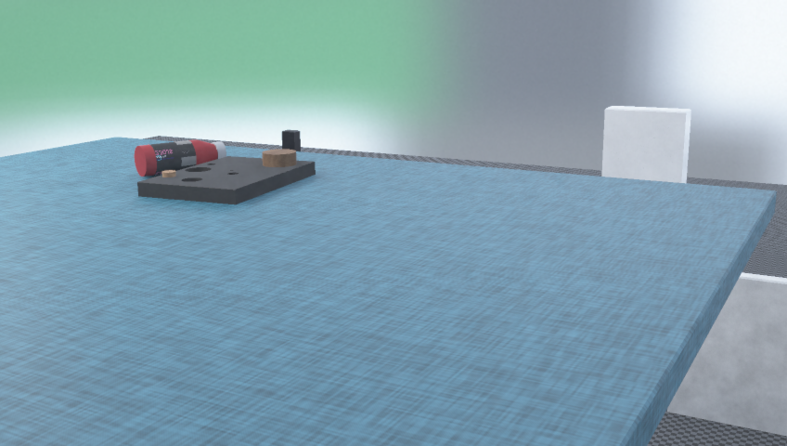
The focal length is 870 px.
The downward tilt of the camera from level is 14 degrees.
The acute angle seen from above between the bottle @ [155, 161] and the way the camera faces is 53 degrees.
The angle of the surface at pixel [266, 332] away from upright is 90 degrees.
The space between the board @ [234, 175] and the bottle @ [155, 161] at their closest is 0.9 cm.
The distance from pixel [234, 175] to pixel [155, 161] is 15.1 cm.
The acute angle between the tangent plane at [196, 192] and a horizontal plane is 90 degrees.
